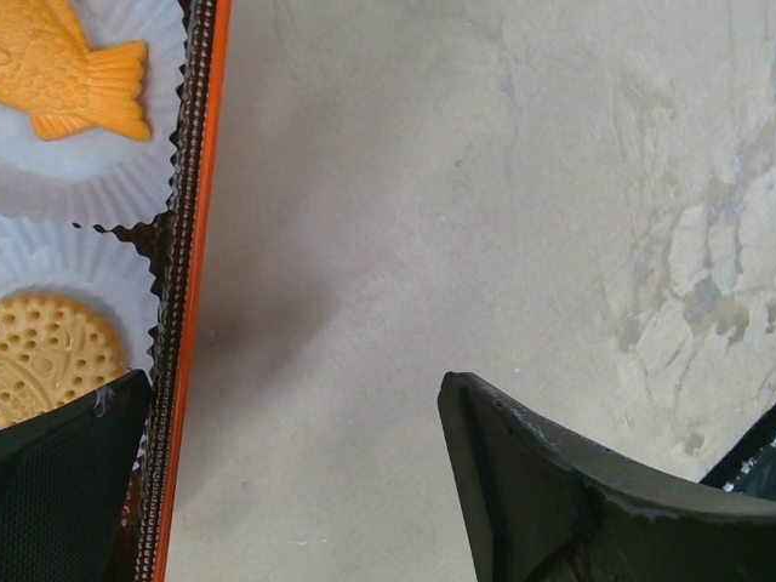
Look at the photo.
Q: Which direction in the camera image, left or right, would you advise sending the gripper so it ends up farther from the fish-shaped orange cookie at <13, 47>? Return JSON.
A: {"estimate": "right"}
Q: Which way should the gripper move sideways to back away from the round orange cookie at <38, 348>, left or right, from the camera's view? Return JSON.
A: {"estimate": "right"}
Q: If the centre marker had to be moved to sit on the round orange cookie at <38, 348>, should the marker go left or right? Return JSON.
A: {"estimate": "left"}
